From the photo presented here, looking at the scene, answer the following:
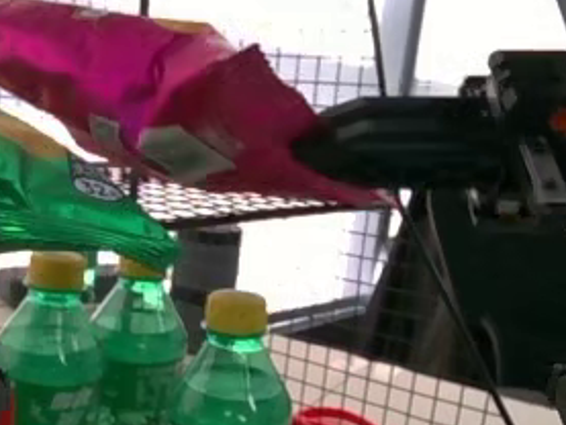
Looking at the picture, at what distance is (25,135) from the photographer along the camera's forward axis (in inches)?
8.10

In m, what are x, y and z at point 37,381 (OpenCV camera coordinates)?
(-0.121, 0.082, 0.379)

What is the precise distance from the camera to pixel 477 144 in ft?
0.994

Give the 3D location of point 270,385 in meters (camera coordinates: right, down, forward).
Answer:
(-0.006, 0.081, 0.373)

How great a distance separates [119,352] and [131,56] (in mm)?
194

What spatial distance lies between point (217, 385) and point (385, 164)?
0.132m

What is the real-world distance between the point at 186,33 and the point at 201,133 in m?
0.036

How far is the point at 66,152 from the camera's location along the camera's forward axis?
0.216 metres

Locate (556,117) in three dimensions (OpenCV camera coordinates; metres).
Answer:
(0.095, -0.032, 0.297)

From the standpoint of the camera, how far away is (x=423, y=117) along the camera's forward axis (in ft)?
0.995

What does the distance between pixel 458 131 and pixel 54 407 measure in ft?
0.754

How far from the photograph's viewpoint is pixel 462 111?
0.307m

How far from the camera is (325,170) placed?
1.016 ft

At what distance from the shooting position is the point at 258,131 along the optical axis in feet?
0.991

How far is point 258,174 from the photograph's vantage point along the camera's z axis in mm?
319

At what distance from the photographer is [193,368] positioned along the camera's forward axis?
37.6 cm
